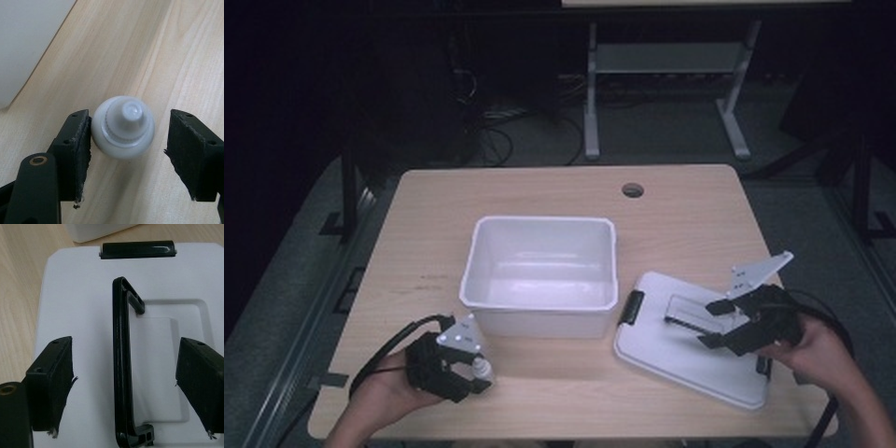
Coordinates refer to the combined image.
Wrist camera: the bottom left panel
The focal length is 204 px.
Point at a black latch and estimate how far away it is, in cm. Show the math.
Position in the image: (137, 249)
Endpoints: (101, 251), (174, 248)
Span in the image = √((174 − 101)² + (251 − 248)²) = 73 px
Real span ≈ 6.8 cm
Distance = focal length × real span ÷ span in the image = 204 × 6.8 ÷ 73 = 19.0 cm
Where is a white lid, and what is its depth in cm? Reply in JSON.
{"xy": [80, 294], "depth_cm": 17.8}
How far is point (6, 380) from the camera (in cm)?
18.4
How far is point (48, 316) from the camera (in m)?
0.173
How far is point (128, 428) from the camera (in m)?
0.106
